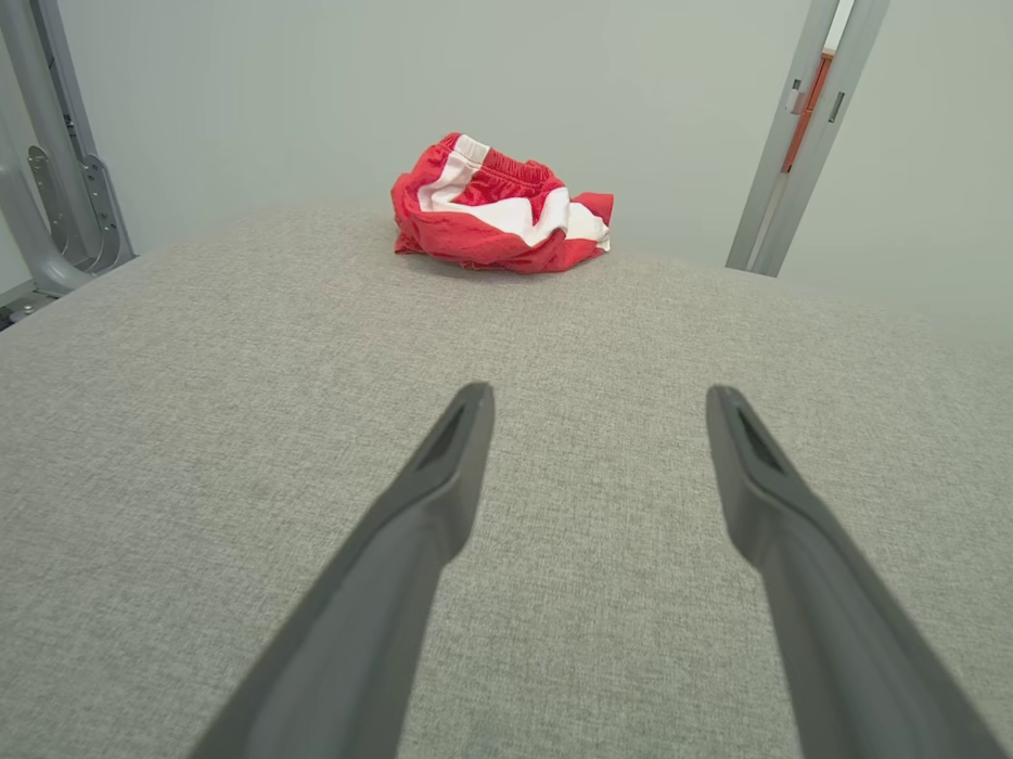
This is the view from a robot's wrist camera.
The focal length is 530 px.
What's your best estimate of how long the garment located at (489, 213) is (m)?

It's about 0.167 m long.

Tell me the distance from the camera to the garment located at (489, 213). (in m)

It's 0.345 m away.

